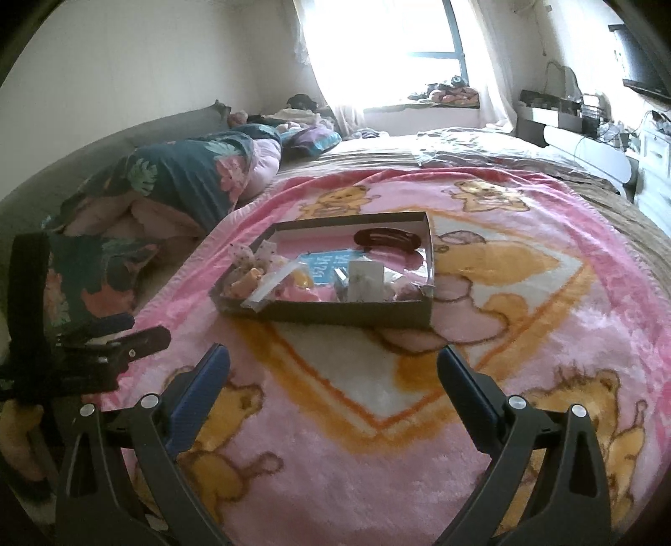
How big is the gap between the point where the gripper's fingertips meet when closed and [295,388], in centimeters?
13.0

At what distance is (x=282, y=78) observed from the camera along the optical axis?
2236 millimetres

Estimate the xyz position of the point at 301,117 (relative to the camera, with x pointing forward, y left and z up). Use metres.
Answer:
(2.097, 0.298, 1.500)

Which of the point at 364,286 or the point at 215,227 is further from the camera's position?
the point at 215,227

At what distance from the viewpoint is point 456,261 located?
347 millimetres

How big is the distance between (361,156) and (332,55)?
6.683ft

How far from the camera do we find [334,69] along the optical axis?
2.12 meters

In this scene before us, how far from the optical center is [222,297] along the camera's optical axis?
329 mm

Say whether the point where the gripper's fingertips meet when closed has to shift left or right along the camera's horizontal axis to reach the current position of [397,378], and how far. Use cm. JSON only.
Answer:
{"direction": "right", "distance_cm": 5.9}

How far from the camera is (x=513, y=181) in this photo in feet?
1.82

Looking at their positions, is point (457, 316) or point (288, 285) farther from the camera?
point (288, 285)

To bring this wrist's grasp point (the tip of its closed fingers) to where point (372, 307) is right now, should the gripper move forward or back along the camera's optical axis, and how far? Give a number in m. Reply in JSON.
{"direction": "forward", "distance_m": 0.133}

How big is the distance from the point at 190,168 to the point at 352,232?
43.5 centimetres

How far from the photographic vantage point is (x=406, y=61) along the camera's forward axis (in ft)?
6.88

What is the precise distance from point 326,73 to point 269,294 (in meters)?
2.85

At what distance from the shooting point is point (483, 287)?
0.29 meters

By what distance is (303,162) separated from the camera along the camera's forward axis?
1.28 metres

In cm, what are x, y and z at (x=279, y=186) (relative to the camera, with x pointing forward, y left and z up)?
(78.0, 17.2, 28.7)

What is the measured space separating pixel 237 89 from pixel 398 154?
7.154 feet

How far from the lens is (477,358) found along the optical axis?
21.4 centimetres

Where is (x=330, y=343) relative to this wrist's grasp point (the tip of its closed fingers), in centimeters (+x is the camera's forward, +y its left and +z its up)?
(14.6, 0.4, -3.7)

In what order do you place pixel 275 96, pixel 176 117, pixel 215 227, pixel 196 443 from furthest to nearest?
pixel 275 96, pixel 176 117, pixel 215 227, pixel 196 443

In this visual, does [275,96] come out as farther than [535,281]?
Yes

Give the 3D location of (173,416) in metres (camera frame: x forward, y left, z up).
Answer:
(0.062, 0.051, -0.045)

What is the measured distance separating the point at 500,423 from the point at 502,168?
0.87m

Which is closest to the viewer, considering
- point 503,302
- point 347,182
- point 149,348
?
point 149,348

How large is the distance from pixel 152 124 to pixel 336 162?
1344 millimetres
